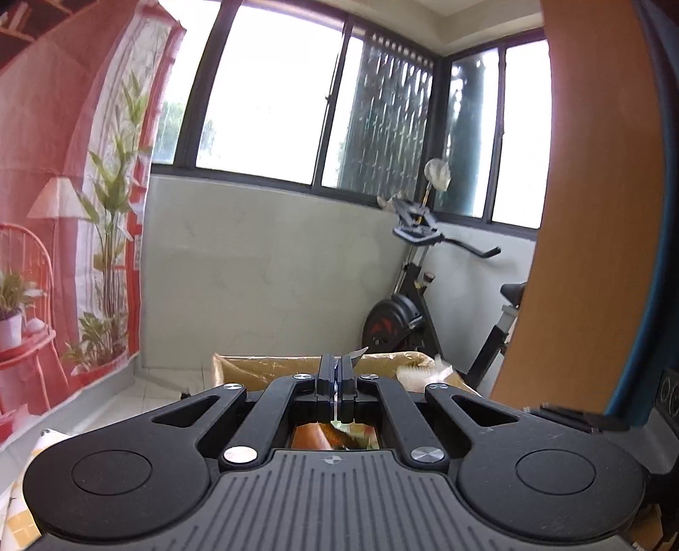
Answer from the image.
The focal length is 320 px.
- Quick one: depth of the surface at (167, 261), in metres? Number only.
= 1.433
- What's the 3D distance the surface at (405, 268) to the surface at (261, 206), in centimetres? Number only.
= 80.6
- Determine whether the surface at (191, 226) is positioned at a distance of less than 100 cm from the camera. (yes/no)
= No.
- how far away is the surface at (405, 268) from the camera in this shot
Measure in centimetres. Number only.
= 161.5
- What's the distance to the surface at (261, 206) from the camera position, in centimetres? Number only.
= 156.3
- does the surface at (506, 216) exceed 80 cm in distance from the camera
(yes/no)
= Yes.
